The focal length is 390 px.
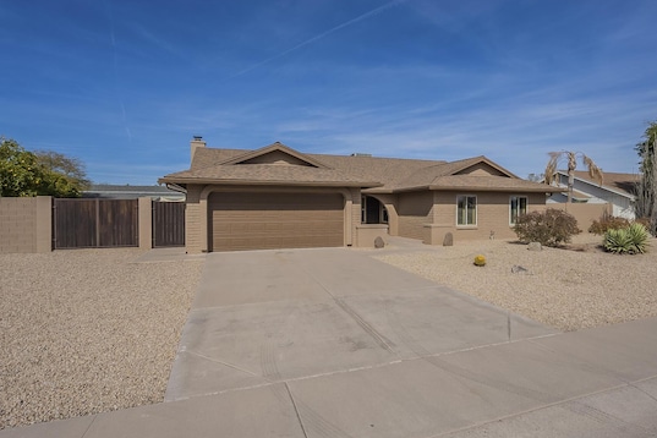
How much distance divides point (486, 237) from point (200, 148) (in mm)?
16305

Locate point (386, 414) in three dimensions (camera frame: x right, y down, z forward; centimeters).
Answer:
(53, 179, 356)

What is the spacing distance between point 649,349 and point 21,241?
19054mm

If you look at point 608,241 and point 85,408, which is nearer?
point 85,408

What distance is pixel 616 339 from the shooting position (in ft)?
17.3

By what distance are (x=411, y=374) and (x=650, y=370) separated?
2.79 meters

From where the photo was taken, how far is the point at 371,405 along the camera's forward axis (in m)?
3.72

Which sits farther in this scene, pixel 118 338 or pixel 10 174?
pixel 10 174

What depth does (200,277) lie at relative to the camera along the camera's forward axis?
34.1ft

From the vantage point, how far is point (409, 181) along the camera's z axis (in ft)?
70.0

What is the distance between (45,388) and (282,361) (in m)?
2.44

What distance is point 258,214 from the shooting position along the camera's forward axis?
15.8 meters

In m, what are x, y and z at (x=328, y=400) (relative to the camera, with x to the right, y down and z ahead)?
(0.01, 1.78, 3.84)

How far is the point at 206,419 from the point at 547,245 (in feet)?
48.4

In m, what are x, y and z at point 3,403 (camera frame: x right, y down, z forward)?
(-3.15, 1.78, 4.00)

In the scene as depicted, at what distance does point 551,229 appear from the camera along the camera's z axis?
14181 millimetres

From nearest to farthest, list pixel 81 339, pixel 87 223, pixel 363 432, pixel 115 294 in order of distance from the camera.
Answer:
pixel 363 432 → pixel 81 339 → pixel 115 294 → pixel 87 223

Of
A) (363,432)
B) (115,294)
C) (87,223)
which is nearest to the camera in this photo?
(363,432)

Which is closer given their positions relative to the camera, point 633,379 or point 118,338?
point 633,379

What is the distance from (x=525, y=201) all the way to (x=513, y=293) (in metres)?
14.1

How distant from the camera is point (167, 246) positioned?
1743 cm

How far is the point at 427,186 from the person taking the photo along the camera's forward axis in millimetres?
17810

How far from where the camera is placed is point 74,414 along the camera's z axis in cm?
376
